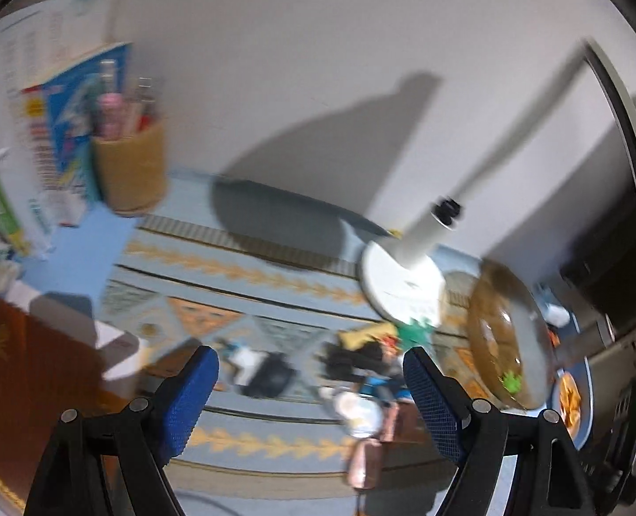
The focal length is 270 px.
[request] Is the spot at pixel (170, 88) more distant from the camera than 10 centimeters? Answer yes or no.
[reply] yes
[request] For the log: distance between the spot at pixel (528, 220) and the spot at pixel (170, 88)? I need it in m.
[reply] 0.609 meters
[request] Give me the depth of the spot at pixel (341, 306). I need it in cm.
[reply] 33.5 centimeters
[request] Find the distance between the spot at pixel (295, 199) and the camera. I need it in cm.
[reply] 40.5 centimeters
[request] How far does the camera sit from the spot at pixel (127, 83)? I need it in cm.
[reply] 23.6 centimeters
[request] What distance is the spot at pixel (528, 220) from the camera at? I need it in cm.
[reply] 39.3 centimeters
